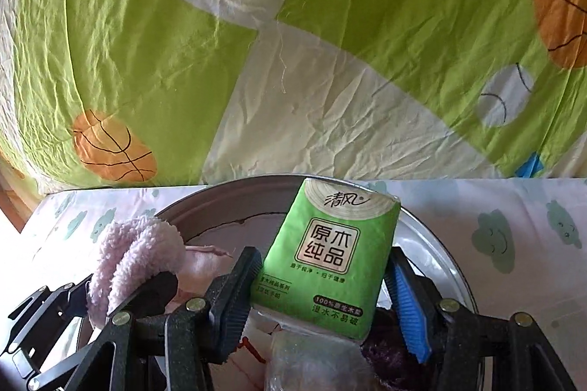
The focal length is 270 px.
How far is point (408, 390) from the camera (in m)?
0.074
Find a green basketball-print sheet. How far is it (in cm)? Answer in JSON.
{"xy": [176, 34], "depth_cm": 17.2}
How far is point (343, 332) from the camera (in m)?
0.085
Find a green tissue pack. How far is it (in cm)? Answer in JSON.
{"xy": [321, 275], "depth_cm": 9.7}
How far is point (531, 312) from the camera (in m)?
0.145
